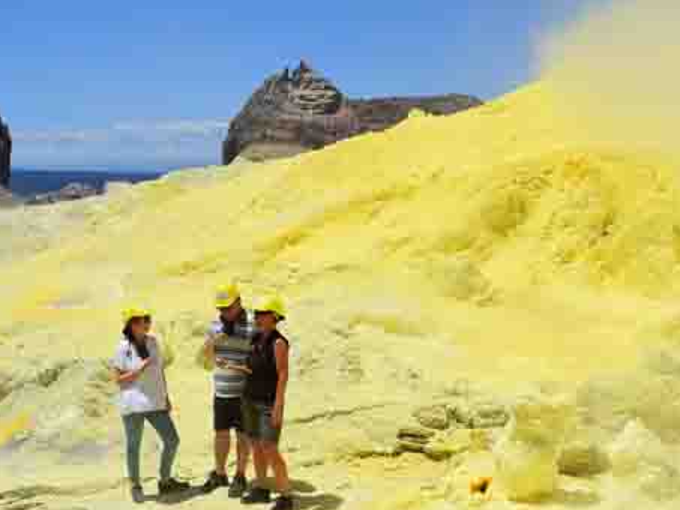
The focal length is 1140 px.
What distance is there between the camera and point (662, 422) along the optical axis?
6.05m

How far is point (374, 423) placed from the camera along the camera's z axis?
22.4 feet

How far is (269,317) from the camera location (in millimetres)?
5702

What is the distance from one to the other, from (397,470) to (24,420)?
3181 millimetres

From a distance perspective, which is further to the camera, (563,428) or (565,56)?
(565,56)

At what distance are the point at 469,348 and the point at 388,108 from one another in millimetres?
23322

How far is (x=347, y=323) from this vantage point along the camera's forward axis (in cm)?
862

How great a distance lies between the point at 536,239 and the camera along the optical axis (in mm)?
10099

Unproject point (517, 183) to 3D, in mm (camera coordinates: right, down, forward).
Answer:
(1623, -657, 10610)

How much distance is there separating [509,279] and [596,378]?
10.6 ft

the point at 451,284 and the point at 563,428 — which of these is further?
the point at 451,284

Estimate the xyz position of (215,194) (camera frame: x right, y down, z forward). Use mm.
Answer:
(-1748, -853, 15870)

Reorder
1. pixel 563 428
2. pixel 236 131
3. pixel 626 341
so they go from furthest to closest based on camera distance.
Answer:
pixel 236 131 > pixel 626 341 > pixel 563 428

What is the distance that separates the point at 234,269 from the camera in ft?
38.2

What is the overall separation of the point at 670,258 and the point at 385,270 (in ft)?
8.00

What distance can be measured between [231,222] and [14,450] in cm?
634

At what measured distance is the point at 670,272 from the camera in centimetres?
912

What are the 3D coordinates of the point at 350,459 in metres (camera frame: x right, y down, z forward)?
(0.06, 1.17, 6.53)

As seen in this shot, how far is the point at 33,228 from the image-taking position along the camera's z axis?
61.4 ft

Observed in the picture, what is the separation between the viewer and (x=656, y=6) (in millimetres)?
12776

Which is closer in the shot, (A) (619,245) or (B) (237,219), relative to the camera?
(A) (619,245)

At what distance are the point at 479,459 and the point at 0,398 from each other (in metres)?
4.53

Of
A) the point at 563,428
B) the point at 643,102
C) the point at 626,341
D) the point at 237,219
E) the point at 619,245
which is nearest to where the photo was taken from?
the point at 563,428
